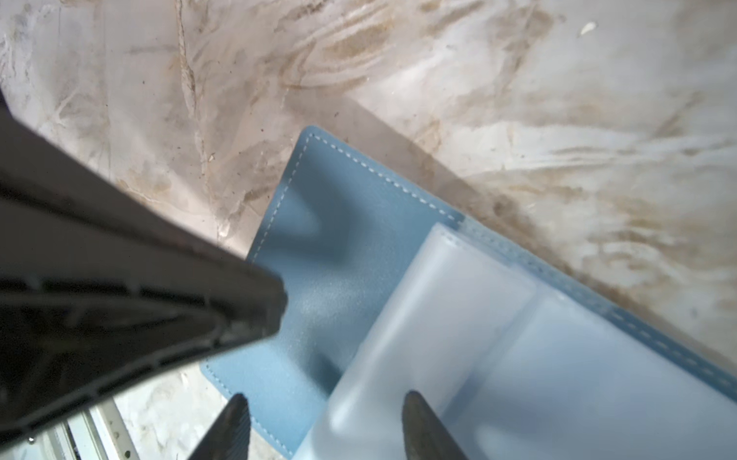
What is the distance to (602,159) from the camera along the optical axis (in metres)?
0.098

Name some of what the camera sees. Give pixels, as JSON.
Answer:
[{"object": "clear sleeves", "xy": [524, 364]}]

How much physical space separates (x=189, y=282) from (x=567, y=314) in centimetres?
8.9

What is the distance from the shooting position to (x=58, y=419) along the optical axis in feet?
0.224

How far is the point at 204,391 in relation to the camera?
154 millimetres

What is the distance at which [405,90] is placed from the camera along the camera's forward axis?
0.120 metres

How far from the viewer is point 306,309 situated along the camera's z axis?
0.113m

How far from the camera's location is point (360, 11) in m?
0.128

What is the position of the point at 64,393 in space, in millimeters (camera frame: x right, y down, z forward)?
(-70, 35, 68)

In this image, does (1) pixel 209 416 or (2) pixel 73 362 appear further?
(1) pixel 209 416

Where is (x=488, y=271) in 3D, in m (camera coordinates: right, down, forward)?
(0.030, 0.010, 0.089)

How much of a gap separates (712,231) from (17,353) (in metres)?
0.164

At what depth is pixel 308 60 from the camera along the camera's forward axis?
0.137 metres

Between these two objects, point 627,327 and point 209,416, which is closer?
point 627,327

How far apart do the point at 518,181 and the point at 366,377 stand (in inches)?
2.80

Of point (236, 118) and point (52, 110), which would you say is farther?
point (52, 110)

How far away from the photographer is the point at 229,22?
0.157 meters

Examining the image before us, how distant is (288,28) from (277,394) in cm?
14.2
